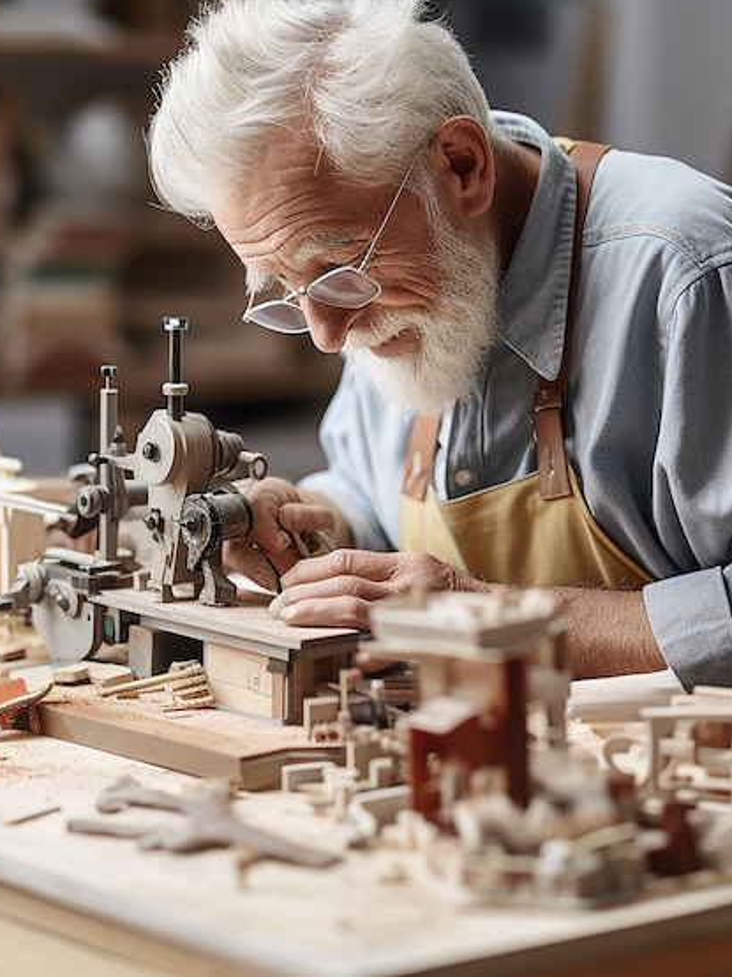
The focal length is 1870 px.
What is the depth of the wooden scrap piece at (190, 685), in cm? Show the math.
Endpoints: (165, 690), (210, 690)
True size ≈ 5.8 cm
Size in pixels = 210 - 165 = 45 px
Distance = focal length * true size / size in pixels = 1870 * 5.8 / 45 = 241.0 cm
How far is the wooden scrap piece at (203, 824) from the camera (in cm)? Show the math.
Endpoints: (66, 827), (338, 856)
True size ≈ 27.1 cm
Size in pixels = sqrt((338 - 66)^2 + (856 - 827)^2) = 274 px
Distance = focal length * true size / size in pixels = 1870 * 27.1 / 274 = 185.0 cm
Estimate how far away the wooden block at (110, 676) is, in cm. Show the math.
Endpoints: (87, 674), (134, 677)
True size ≈ 6.1 cm
Size in pixels = sqrt((134 - 87)^2 + (677 - 674)^2) = 47 px
Distance = focal length * true size / size in pixels = 1870 * 6.1 / 47 = 242.7 cm
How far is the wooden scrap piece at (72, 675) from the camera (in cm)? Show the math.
Endpoints: (50, 676), (88, 673)
True size ≈ 5.0 cm
Size in pixels = sqrt((88 - 50)^2 + (676 - 673)^2) = 38 px
Distance = focal length * true size / size in pixels = 1870 * 5.0 / 38 = 246.1 cm
